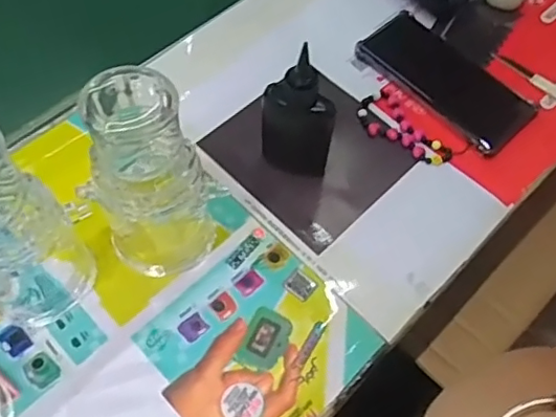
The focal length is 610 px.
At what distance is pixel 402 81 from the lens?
1.868 ft

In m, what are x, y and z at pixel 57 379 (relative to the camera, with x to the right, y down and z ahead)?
(-0.154, 0.119, 0.437)

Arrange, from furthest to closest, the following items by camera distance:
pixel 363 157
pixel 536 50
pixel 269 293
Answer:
1. pixel 536 50
2. pixel 363 157
3. pixel 269 293

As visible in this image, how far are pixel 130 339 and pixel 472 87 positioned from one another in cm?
37.6

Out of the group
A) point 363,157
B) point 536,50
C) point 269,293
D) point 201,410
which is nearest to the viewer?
point 201,410

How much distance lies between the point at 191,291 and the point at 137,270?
0.154 ft

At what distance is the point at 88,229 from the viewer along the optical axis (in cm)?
48.9

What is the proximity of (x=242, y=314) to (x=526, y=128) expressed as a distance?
306mm

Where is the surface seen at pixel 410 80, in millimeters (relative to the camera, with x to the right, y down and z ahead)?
(126, -122, 571)

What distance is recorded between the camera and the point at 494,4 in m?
0.619

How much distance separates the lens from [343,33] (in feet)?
1.924

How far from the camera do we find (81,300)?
46.5 cm

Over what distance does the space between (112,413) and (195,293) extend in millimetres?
99

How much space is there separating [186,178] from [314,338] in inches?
6.14

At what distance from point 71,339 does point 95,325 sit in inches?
0.75

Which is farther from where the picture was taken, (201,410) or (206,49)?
(206,49)

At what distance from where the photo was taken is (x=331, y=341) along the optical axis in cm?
45.4

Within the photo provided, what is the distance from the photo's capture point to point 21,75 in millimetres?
850

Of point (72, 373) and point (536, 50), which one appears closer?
point (72, 373)

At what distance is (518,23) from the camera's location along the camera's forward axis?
0.617 metres

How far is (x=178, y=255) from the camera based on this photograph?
0.461 meters

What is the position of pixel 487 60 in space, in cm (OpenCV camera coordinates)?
(20.5, -14.5, 58.8)

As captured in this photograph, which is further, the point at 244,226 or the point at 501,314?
the point at 501,314
